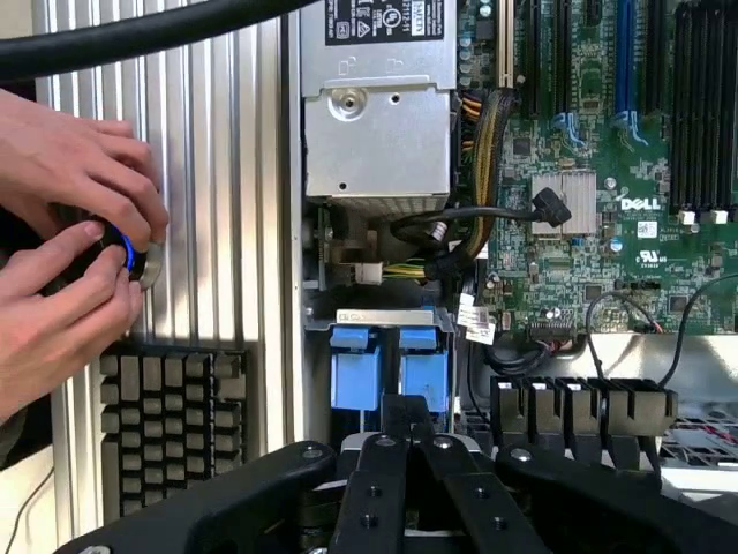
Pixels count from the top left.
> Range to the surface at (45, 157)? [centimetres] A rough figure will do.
31 cm
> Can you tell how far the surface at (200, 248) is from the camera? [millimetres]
384 mm
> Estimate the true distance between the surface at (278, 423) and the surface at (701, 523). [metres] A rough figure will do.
0.34 m
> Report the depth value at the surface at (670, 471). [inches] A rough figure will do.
10 in
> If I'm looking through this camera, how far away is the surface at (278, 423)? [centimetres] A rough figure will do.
38 cm
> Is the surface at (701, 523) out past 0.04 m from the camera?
yes
